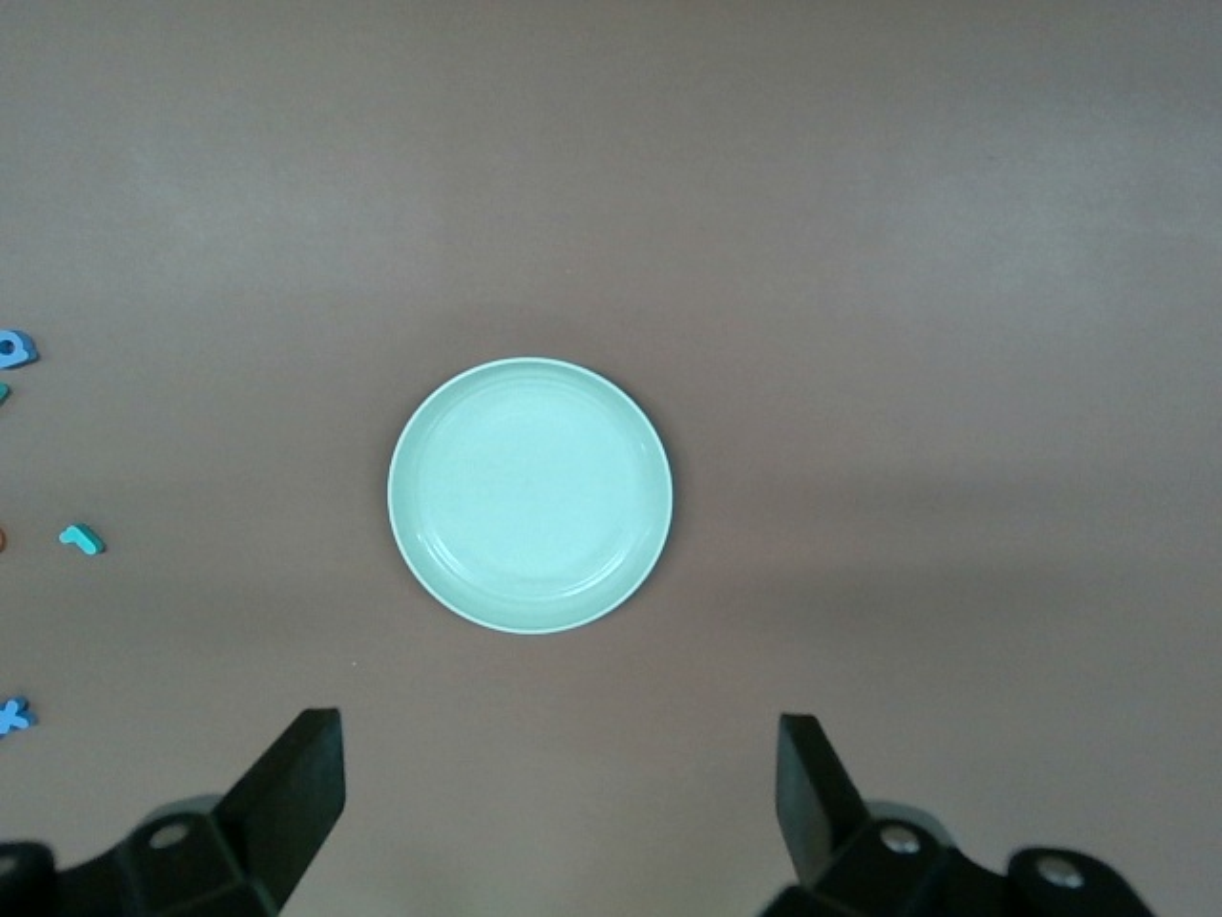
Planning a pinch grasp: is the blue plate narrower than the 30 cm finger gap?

Yes.

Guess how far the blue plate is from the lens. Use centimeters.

53.5 cm.

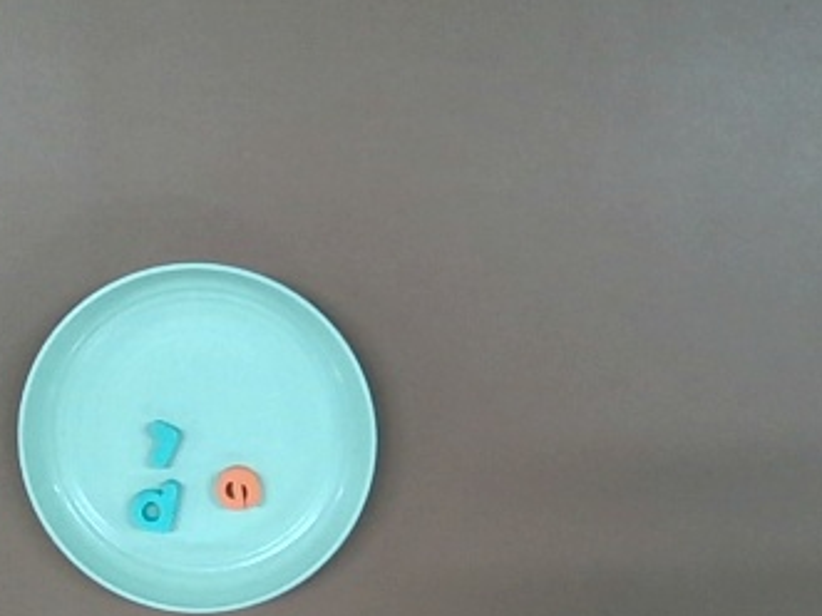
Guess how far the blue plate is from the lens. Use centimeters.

54.1 cm.

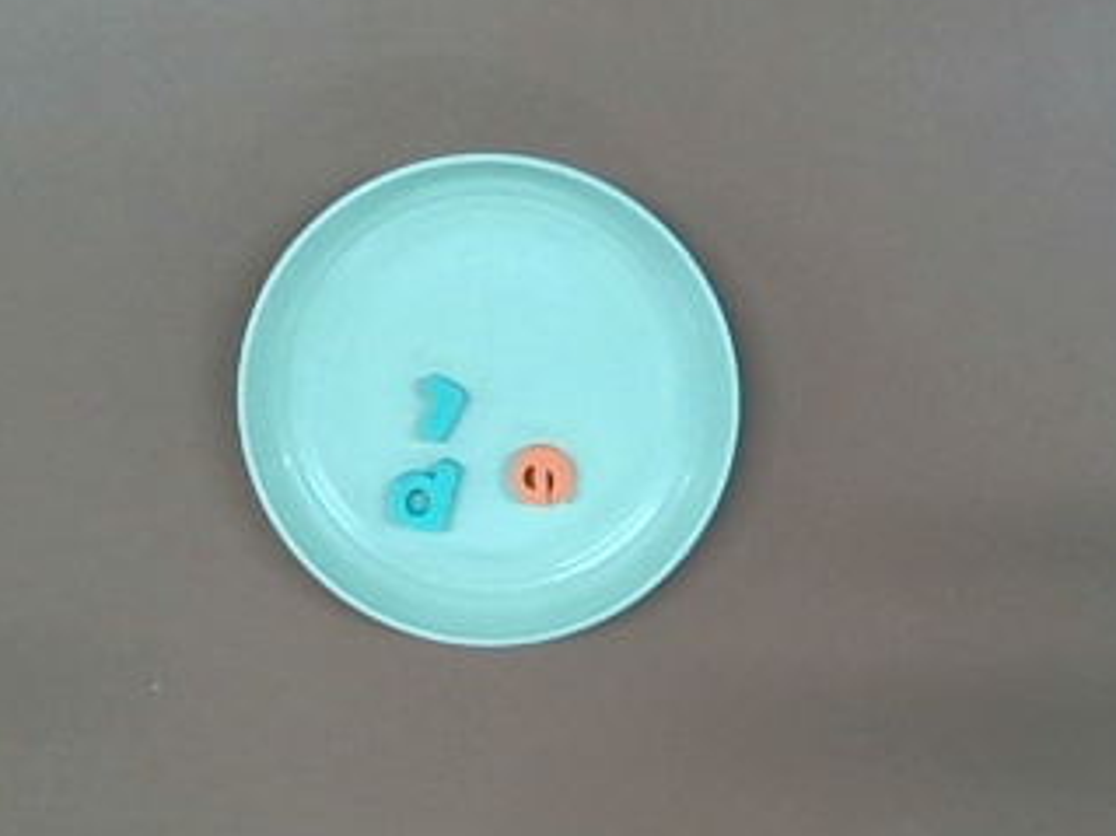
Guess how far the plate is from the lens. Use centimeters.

55.2 cm.

